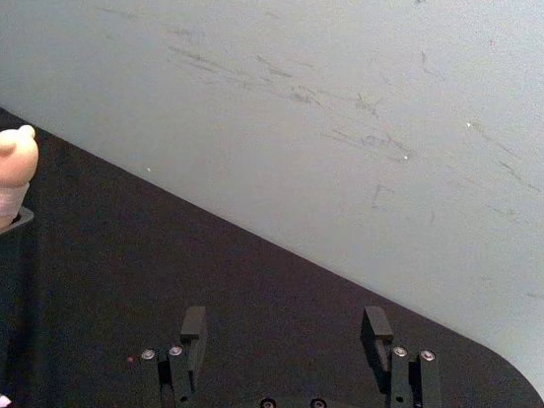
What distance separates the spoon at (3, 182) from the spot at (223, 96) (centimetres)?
29.9
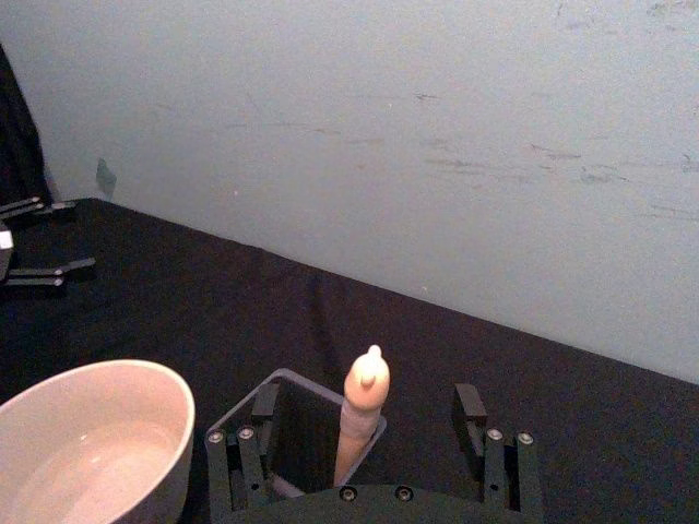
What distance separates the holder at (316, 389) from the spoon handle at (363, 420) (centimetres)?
4.3
